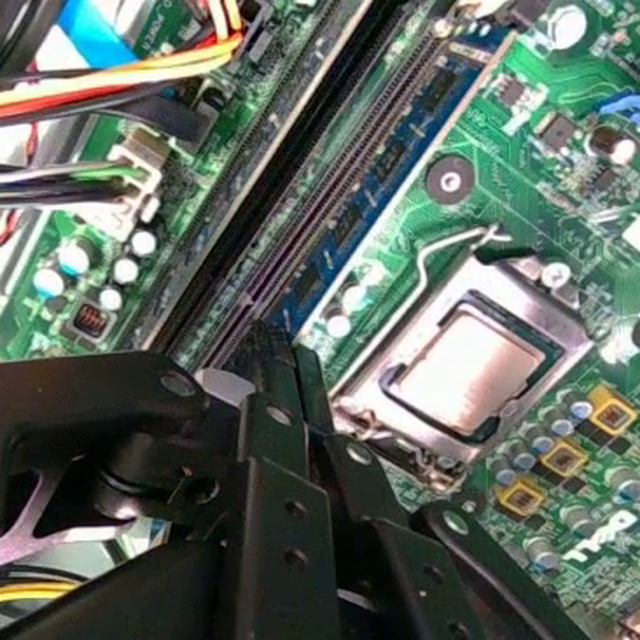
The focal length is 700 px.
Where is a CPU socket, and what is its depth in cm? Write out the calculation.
Pixel: (446, 380)
Edge pixels: (379, 444), (541, 292)
Apparent size = √((541 − 379)² + (444 − 292)²) = 222 px
Actual size ≈ 6.2 cm
Depth = focal length × actual size ÷ apparent size = 700 × 6.2 ÷ 222 = 19.5 cm
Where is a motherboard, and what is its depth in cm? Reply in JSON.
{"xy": [516, 236], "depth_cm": 17.7}
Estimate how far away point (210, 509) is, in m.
0.107
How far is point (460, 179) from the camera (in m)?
0.169
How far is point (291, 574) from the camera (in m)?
0.083
